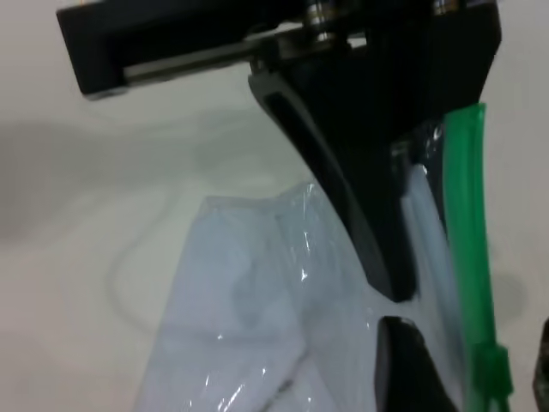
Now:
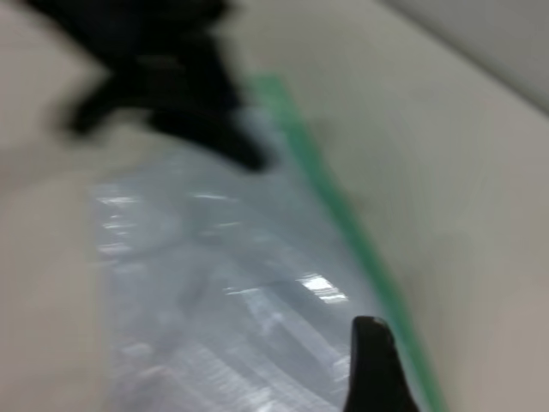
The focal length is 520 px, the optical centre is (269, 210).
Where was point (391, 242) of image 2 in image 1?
out of view
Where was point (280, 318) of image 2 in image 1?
out of view
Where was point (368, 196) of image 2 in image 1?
out of view
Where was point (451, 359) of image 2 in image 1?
out of view
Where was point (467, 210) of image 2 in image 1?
out of view
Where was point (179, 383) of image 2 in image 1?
out of view
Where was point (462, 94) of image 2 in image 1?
out of view
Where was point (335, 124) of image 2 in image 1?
out of view
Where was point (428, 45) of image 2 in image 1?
out of view
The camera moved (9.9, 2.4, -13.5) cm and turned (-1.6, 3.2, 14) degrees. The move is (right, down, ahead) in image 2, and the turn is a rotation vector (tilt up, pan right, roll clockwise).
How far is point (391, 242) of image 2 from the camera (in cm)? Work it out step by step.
Same point in image 1: out of view, so can't triangulate
Estimated depth ≈ 38.2 cm
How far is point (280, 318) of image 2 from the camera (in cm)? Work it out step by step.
Same point in image 1: out of view, so can't triangulate
Estimated depth ≈ 37.9 cm
